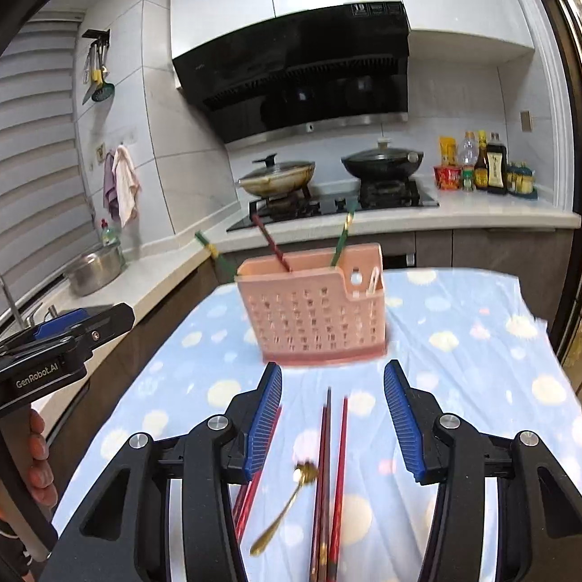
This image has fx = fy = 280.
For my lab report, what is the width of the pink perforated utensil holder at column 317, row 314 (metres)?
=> It measures about 0.177 m.
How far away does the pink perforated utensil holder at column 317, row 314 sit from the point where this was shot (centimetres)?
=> Depth: 34.3 cm.
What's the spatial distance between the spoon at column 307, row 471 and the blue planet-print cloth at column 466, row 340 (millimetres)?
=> Close to 286 mm.
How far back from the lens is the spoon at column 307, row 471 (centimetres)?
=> The spoon at column 307, row 471 sits about 24.2 cm away.
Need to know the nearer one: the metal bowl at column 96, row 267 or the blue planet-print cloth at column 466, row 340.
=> The blue planet-print cloth is closer.
